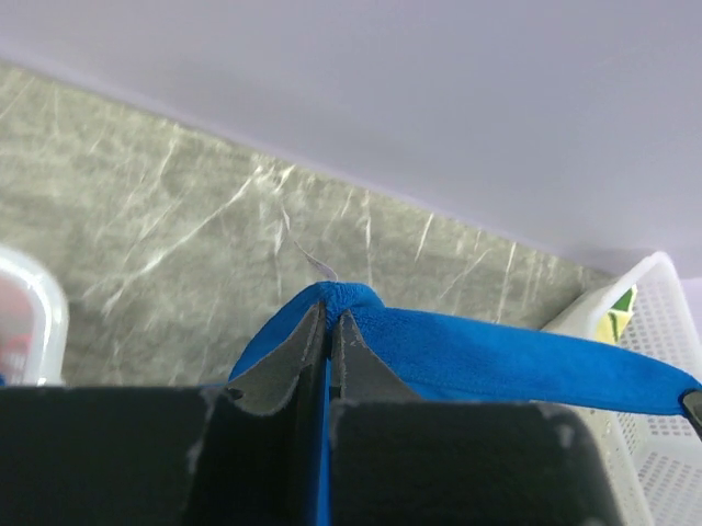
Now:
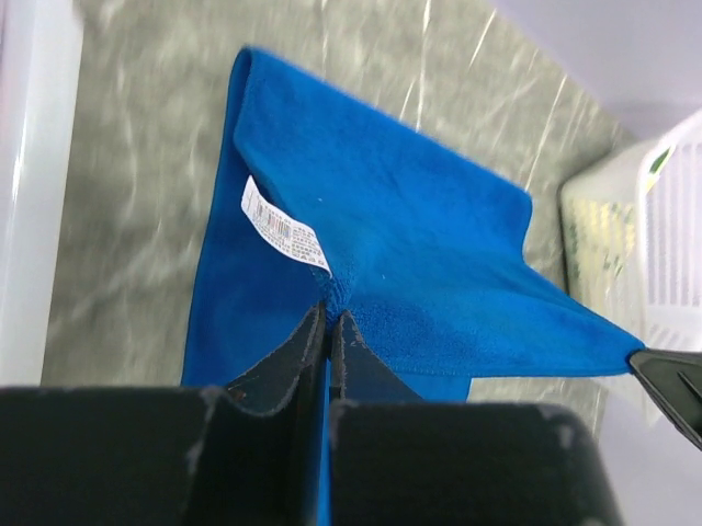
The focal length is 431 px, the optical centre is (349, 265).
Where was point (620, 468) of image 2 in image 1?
out of view
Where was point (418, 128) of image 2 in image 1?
hidden
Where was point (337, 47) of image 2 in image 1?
[291, 280]
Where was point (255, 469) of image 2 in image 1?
on the gripper
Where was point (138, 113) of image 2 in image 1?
[130, 370]
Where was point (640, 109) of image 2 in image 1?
[596, 255]
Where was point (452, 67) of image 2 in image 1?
[398, 267]
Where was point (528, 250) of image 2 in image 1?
hidden
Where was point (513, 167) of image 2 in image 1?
hidden
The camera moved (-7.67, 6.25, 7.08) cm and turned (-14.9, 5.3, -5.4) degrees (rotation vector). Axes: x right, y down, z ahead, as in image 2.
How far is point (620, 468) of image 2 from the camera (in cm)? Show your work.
In image 1: out of view, so can't triangulate
Estimated depth ≈ 71.1 cm
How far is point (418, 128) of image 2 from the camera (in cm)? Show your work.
In image 1: hidden, so can't triangulate
Estimated depth ≈ 36.3 cm
